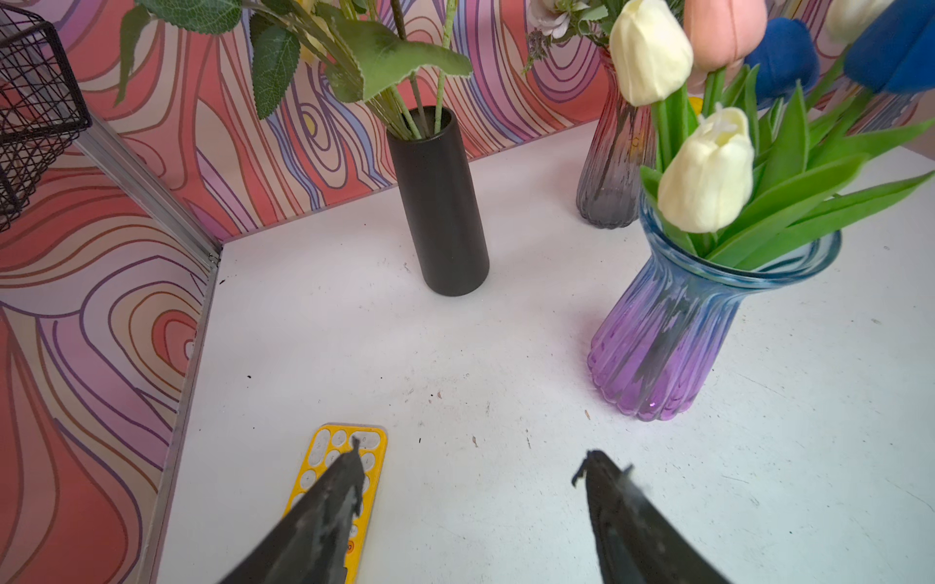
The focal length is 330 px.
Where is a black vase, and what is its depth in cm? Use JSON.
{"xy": [433, 173], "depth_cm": 32.2}
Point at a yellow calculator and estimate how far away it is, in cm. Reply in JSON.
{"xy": [332, 439], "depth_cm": 35.9}
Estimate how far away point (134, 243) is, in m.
0.478
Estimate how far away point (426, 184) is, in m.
0.328
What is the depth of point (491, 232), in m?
0.523
